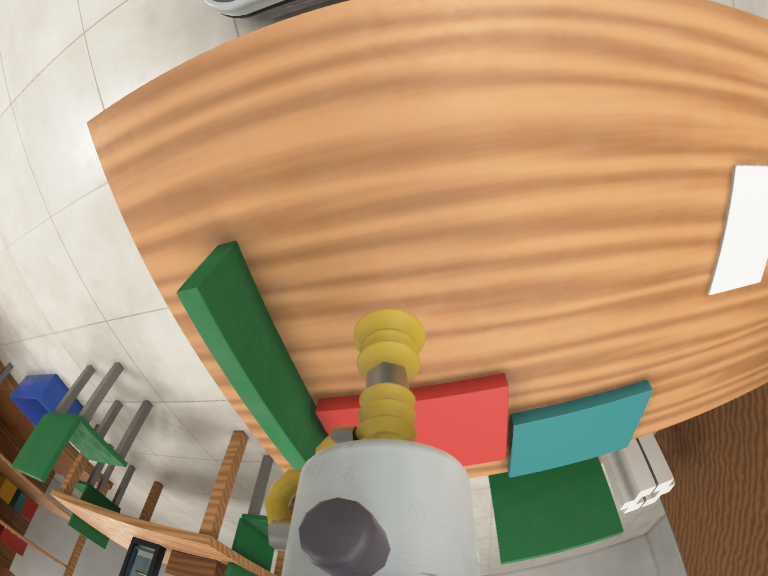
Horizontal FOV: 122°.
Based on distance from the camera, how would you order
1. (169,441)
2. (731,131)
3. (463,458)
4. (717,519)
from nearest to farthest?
(731,131) < (463,458) < (717,519) < (169,441)

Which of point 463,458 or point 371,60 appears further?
point 463,458

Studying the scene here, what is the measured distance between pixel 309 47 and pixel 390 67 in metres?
0.084

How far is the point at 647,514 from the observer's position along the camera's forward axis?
9.390 feet

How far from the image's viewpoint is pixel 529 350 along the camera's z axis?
19.61 inches

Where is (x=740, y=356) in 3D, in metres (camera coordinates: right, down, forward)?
(0.792, 0.152, 0.514)

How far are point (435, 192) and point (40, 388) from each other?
2872mm

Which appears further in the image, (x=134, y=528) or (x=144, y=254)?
(x=134, y=528)

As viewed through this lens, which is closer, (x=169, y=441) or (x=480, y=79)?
(x=480, y=79)

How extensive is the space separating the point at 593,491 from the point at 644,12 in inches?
49.15

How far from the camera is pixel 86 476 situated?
100.50 inches

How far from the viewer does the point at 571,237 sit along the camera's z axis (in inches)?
15.77

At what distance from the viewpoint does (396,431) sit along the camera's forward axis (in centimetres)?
8.5

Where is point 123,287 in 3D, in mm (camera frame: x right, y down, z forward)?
(-1177, -2, 1342)

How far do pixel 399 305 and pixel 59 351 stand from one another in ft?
7.984

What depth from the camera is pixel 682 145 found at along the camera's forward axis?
1.053 ft

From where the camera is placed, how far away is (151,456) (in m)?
2.190

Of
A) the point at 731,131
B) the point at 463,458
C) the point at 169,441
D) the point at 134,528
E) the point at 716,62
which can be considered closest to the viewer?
the point at 716,62

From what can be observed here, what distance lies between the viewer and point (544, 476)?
102.6 cm

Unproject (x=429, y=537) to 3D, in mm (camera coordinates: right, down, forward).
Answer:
(8, 42, 50)

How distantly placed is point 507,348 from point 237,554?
1.777 metres

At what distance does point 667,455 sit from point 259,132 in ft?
6.145

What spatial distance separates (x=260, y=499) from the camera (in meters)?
1.715
